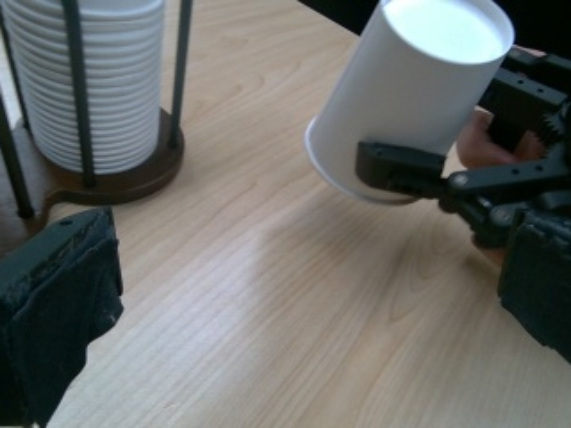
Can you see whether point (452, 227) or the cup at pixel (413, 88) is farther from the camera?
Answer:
Point (452, 227)
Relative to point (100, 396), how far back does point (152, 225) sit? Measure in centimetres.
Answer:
6.6 centimetres
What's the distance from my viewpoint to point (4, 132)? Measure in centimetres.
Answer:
16.4 centimetres
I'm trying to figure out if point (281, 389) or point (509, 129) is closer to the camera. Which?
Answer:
Point (281, 389)
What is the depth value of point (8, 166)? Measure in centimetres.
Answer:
17.6 centimetres
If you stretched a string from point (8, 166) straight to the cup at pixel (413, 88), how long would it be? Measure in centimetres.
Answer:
18.9 centimetres
